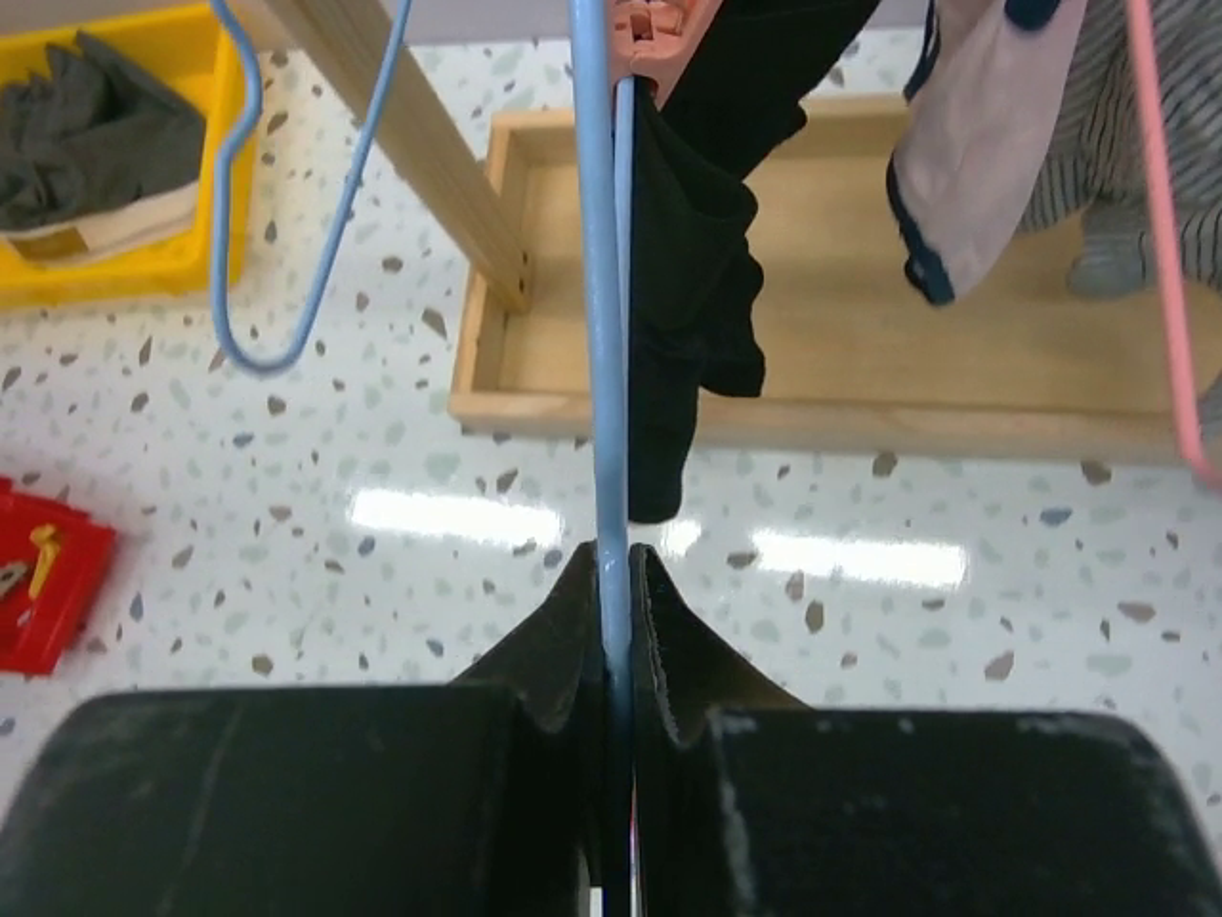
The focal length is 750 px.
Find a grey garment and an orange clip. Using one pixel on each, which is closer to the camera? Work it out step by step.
Grey garment: pixel (100, 138), depth ≈ 65.6 cm
Orange clip: pixel (655, 33), depth ≈ 16.9 cm
Comparison: 16.9 < 65.6
Answer: orange clip
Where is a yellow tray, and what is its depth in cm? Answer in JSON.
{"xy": [180, 46], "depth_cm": 65.9}
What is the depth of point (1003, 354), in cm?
50.4
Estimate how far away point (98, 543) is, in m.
0.57
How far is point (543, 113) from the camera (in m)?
0.55
